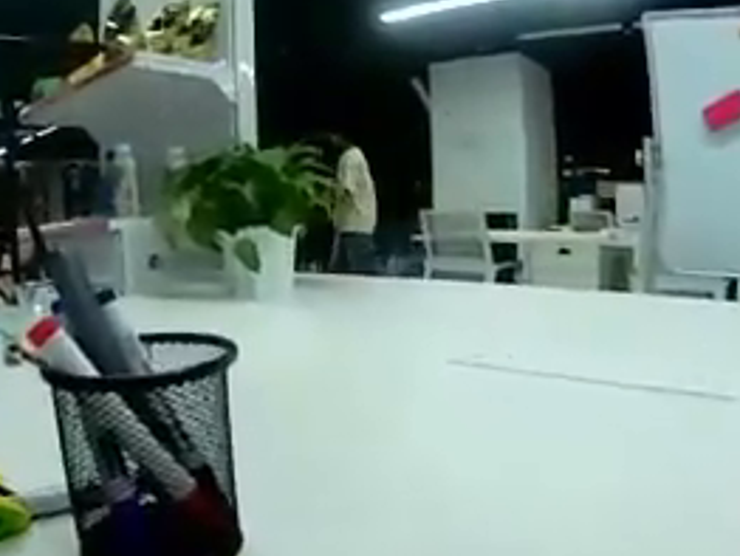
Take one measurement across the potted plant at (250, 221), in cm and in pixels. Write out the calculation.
Physical span ≈ 28.8 cm
Edges: (170, 221), (309, 221)
Apparent span = 309 − 170 = 139 px
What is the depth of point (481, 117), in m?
5.794
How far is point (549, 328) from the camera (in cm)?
73.6
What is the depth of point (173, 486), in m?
0.234
